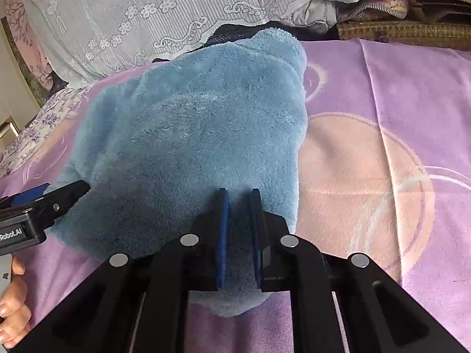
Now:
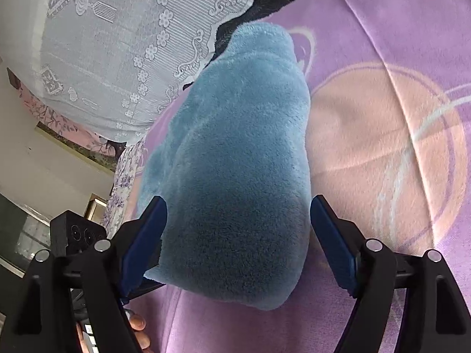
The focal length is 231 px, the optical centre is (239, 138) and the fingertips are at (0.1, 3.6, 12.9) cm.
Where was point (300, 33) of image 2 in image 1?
[313, 68]
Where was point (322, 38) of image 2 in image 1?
[333, 82]
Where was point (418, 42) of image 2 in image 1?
[413, 124]
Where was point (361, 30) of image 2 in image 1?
[370, 93]
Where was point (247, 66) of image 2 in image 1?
[272, 68]
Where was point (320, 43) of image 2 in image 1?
[329, 84]
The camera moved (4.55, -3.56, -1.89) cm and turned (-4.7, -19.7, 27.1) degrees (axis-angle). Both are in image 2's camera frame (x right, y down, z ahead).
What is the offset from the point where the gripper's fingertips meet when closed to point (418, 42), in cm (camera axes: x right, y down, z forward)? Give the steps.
In image 1: (413, 124)
Lens distortion: too large to triangulate
Estimated depth ≈ 11.4 cm
Right of the camera ≈ 12.5 cm
Down from the camera ≈ -6.7 cm
Offset = (right, down, depth) − fingertips = (12.5, -6.7, 11.4) − (0.1, 3.6, 12.9) = (12.4, -10.3, -1.5) cm
Would closing now pinch that exact spot? no
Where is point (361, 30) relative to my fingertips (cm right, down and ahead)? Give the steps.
In image 1: (370, 93)
Lens distortion: significant, but it mostly cancels in the depth
With the camera's turn undone = (370, 93) rotated by (4.7, 19.7, -27.1) degrees = (453, -40)
Shift in x = 453 − 361 = 92 px
Pixels from centre = 453 − 239 = 214 px
Depth = (focal length × move right − pixels from centre × move ahead) ÷ shift = (231 × 4.55 − 214 × (-1.89)) ÷ 92 = (1051.05 − (-404.46)) ÷ 92 = 1455.51 ÷ 92 = 15.8 cm
Right of the camera ≈ 10.2 cm
Down from the camera ≈ -9.1 cm
Offset = (right, down, depth) − fingertips = (10.2, -9.1, 15.8) − (0.1, 3.6, 12.9) = (10.1, -12.7, 2.9) cm
Would closing now pinch that exact spot? no
